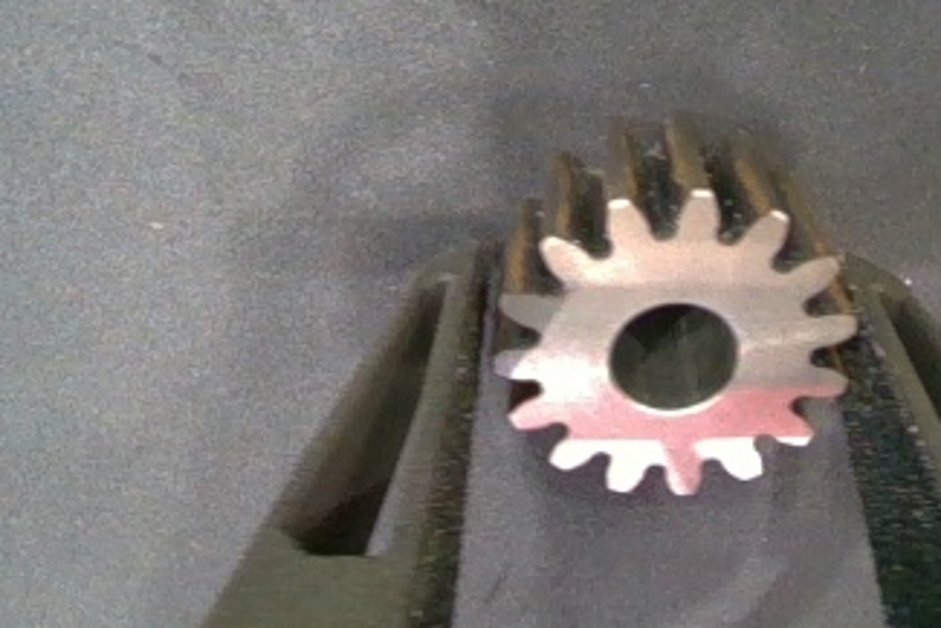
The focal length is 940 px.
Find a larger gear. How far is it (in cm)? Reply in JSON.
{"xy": [661, 285], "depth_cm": 10.5}
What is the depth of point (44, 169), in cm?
12.5
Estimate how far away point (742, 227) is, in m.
0.106
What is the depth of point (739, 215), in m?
0.109
